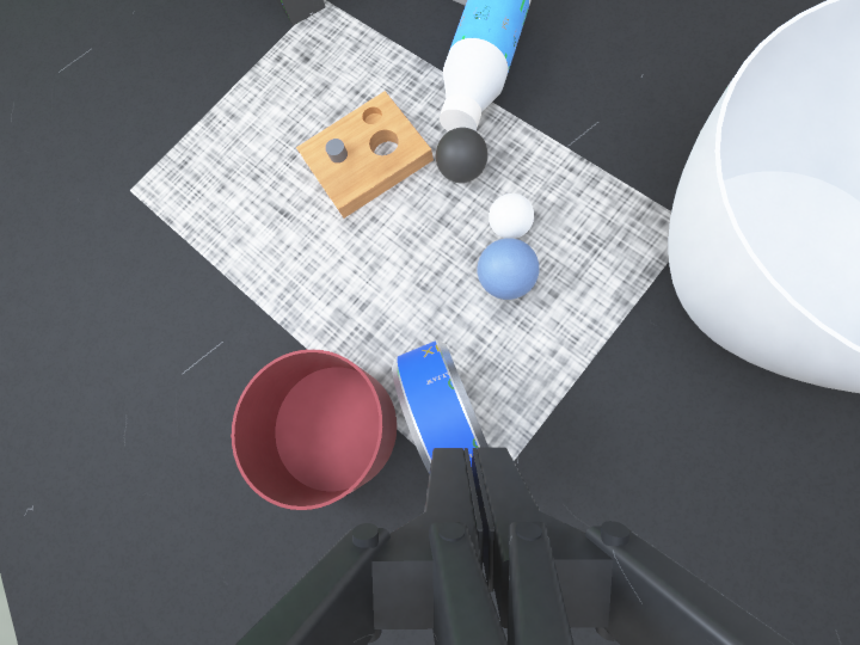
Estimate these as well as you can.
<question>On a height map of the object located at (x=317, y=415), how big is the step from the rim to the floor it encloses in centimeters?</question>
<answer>5.1</answer>
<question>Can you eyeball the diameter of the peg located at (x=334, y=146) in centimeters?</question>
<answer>1.5</answer>
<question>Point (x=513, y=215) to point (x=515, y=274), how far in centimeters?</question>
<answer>4.7</answer>
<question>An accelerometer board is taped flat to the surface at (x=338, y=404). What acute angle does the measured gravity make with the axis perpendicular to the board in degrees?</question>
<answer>0</answer>
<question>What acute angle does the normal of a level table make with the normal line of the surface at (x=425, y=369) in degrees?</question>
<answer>33</answer>
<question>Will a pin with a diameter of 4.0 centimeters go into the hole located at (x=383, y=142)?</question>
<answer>nope</answer>
